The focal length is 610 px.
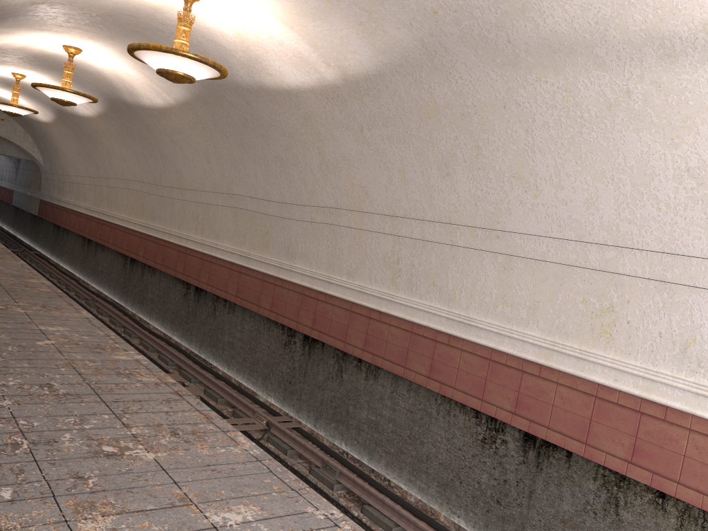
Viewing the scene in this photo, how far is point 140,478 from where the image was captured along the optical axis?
4.09 meters

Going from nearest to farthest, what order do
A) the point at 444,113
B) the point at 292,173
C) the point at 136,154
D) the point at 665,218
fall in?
the point at 665,218, the point at 444,113, the point at 292,173, the point at 136,154

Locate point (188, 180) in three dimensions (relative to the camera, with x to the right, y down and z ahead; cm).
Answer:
(-333, -170, 1234)

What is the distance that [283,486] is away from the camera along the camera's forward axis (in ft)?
14.4

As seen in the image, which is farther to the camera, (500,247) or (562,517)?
(500,247)

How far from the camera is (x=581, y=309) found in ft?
18.3

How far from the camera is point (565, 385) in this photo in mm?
5664

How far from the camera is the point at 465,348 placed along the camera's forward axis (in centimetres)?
663

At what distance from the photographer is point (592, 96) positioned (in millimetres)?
4780

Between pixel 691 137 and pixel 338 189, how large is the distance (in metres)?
4.68

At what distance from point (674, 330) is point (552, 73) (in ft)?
7.49

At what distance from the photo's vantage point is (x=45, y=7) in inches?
286

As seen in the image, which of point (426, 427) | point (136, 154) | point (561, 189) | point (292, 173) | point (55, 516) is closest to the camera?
point (55, 516)

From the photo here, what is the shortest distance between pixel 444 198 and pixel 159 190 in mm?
8908

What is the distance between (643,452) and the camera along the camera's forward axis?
5057 mm

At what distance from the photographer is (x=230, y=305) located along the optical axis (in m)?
11.1

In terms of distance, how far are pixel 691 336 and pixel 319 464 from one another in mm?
4372

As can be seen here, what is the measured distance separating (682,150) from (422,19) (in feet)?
7.70

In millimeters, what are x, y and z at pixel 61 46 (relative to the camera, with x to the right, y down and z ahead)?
(-4804, -3590, 10059)

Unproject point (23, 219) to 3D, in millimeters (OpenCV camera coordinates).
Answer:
(-14282, -1985, 26468)

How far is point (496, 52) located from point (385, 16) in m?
1.08

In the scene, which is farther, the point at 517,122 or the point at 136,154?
the point at 136,154
